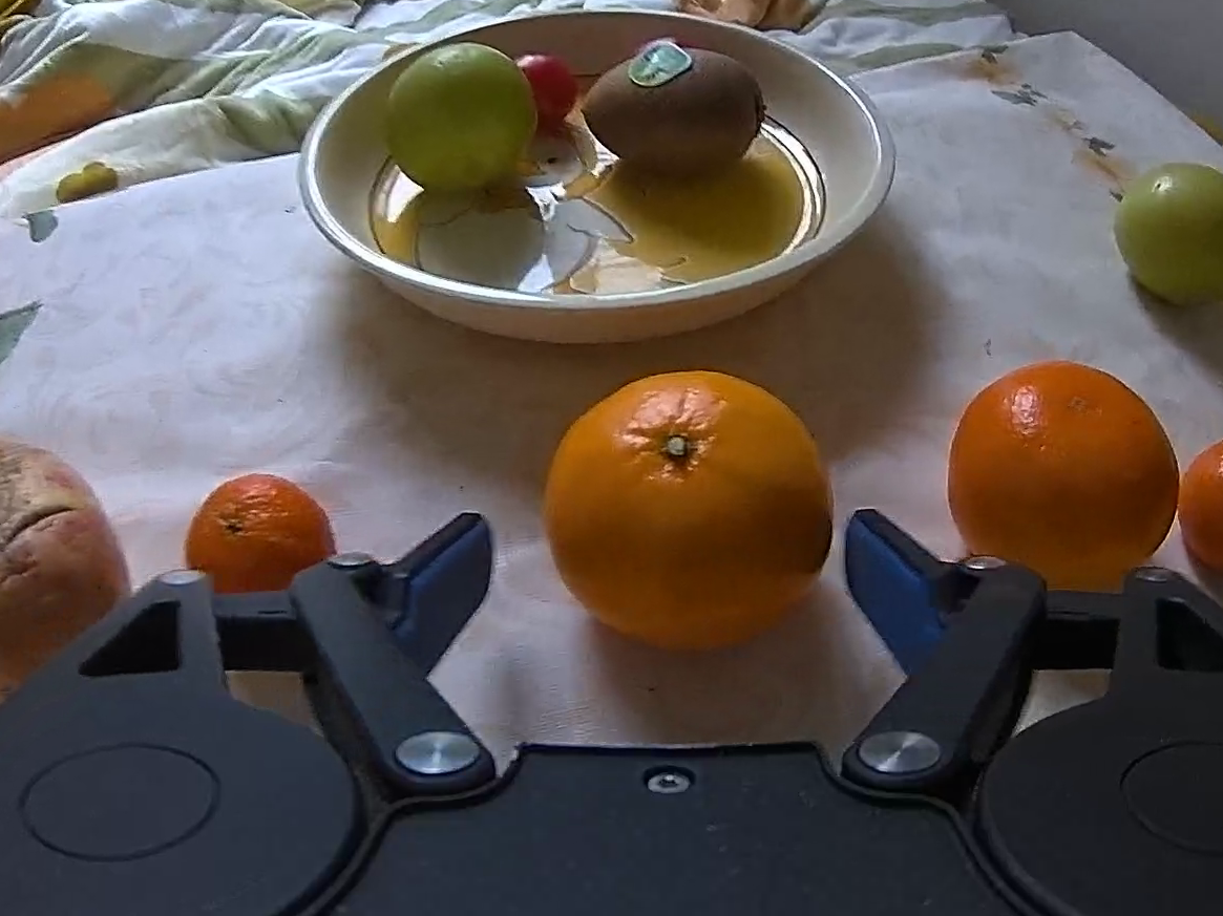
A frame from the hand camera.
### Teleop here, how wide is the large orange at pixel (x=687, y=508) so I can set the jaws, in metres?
Approx. 0.055 m

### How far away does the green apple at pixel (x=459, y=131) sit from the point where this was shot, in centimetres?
Approx. 23.8 cm

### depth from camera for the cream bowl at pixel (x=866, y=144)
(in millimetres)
Approx. 252 mm

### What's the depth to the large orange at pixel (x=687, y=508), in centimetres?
Approx. 13.6 cm

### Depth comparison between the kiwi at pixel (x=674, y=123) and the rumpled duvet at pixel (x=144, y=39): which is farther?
The rumpled duvet

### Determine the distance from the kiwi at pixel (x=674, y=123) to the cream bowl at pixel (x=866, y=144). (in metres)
Approx. 0.065 m

